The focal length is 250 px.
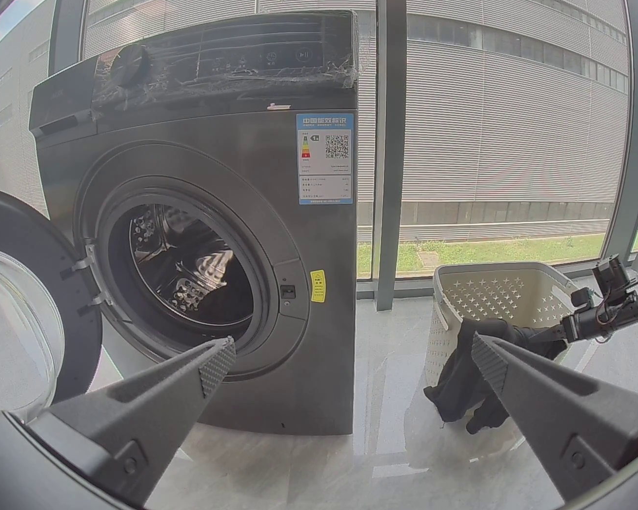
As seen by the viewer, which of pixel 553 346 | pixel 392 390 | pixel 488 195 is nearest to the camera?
pixel 553 346

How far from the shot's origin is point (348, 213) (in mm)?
317

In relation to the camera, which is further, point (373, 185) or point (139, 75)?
point (373, 185)

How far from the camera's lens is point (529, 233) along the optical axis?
991 mm

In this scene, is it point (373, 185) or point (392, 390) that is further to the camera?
point (373, 185)

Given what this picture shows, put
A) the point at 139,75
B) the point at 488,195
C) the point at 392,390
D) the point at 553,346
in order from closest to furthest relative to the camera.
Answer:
the point at 139,75 → the point at 553,346 → the point at 392,390 → the point at 488,195

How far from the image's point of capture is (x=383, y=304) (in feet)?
3.389

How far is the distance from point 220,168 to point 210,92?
0.095 metres

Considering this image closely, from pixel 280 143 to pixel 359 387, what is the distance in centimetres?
71.1

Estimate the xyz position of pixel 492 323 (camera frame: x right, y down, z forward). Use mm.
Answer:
(324, 141, 418)

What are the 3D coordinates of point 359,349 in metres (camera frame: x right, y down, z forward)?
(0.135, 0.332, 0.864)

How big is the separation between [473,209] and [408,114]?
19.66 inches

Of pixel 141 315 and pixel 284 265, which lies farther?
pixel 141 315

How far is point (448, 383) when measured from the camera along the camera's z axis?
46.6cm

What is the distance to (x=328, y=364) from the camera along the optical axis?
1.476ft

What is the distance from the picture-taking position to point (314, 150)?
283 mm

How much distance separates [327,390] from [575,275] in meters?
1.497

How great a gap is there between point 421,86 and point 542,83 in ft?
1.877

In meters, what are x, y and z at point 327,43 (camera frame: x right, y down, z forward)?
(0.003, -0.232, 0.221)

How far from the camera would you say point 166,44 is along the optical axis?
0.754 ft

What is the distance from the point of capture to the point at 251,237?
35.2 cm

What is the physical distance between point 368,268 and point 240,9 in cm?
116.3

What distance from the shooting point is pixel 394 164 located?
0.767 metres
